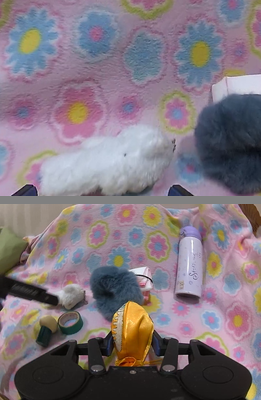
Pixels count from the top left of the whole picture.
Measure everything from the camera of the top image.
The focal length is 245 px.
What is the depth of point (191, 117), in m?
0.271
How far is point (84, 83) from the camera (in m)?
0.253
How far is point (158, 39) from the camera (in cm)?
24.7
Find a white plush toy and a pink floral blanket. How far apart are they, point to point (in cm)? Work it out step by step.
White plush toy: at (109, 164), depth ≈ 18.6 cm
Pink floral blanket: at (37, 49), depth ≈ 23.7 cm
Offset across the image ≈ 13.3 cm
Depth offset = 23.7 − 18.6 = 5.1 cm
Total distance = √(offset across the image² + depth offset²) = √(13.3² + 5.1²) = 14.2 cm
